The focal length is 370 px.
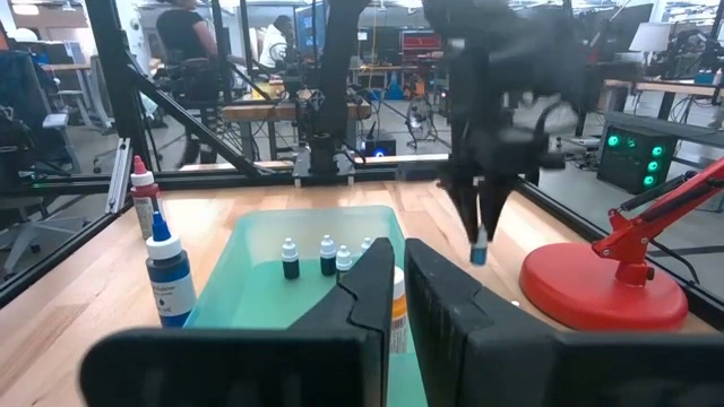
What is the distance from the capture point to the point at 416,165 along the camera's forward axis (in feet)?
2.63

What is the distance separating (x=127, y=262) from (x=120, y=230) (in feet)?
0.41

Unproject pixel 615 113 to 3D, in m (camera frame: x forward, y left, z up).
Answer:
(3.665, -2.562, 0.918)

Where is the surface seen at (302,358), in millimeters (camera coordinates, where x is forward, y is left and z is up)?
(35, 6, -15)

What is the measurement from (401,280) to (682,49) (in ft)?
12.67

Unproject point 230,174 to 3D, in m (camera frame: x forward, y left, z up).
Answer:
(0.766, 0.276, 0.062)

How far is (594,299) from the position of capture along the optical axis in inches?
13.74

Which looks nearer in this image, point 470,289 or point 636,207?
point 470,289

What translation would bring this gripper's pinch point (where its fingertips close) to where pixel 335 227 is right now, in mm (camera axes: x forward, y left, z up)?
(356, 45, -11)

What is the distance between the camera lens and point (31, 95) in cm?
229.6

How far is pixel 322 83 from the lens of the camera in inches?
25.51

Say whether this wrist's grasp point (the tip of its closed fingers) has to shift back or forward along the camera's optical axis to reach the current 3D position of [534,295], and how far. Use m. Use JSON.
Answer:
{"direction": "forward", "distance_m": 0.277}

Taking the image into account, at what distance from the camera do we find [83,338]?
1.122 feet

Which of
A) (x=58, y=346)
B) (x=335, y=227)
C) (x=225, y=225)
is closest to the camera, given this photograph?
(x=58, y=346)

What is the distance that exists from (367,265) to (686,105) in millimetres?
4672

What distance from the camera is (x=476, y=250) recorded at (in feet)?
1.41

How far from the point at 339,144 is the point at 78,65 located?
4179mm

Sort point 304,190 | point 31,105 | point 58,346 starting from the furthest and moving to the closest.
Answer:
1. point 31,105
2. point 304,190
3. point 58,346

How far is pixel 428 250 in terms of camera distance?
0.319ft

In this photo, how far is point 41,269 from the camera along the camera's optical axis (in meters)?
0.45

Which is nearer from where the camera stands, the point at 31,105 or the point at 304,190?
the point at 304,190

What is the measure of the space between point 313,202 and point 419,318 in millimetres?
588

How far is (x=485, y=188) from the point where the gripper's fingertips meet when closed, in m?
0.33

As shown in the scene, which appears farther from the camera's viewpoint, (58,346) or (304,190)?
(304,190)

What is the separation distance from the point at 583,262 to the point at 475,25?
0.28 metres

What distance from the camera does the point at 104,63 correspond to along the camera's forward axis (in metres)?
0.64

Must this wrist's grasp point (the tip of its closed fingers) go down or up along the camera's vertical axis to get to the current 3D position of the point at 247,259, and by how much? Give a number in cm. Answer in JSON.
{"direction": "down", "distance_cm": 4.7}
